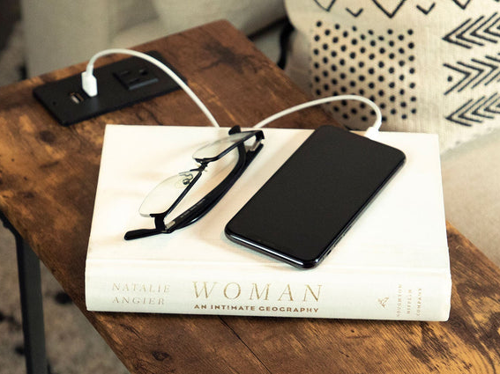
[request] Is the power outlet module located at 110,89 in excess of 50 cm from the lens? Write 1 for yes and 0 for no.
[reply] 1
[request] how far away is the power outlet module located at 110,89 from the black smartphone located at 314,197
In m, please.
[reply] Around 0.236 m, point to point.
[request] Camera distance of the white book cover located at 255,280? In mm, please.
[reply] Roughly 860 mm.
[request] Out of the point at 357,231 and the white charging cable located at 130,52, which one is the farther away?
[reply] The white charging cable located at 130,52, it's more distant.
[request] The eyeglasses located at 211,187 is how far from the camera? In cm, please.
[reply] The depth is 92.3 cm.
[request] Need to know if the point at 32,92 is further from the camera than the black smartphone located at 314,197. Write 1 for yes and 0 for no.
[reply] 1
